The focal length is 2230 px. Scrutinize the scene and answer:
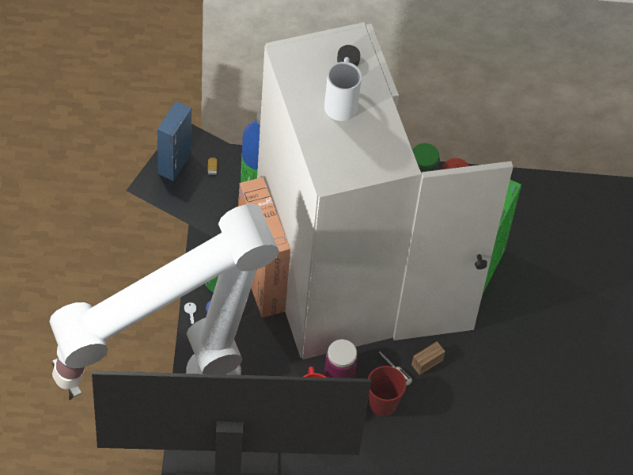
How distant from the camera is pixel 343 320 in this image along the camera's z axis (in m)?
4.877

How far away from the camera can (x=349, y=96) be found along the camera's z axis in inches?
173.62

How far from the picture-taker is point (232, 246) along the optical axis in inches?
174.78

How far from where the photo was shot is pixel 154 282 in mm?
4478

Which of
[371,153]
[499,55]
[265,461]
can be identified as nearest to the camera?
[371,153]

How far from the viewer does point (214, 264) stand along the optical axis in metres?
4.455

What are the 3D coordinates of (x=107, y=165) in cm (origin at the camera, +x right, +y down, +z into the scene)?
(-59.3, -20.5, 631.6)

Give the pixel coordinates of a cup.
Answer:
[385, 389]

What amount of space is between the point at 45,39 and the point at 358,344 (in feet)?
6.367

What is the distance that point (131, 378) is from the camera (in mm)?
4423

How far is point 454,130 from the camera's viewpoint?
5571mm

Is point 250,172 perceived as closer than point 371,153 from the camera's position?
No

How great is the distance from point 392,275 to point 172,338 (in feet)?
4.619

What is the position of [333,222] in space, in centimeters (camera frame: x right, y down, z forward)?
(3.4, -3.1, 448.9)

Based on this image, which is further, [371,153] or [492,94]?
[492,94]

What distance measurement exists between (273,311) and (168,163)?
17.09 inches

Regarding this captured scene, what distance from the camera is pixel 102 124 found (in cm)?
638.4

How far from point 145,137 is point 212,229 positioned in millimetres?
1280

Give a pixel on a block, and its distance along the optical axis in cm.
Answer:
(428, 358), 495.4 cm
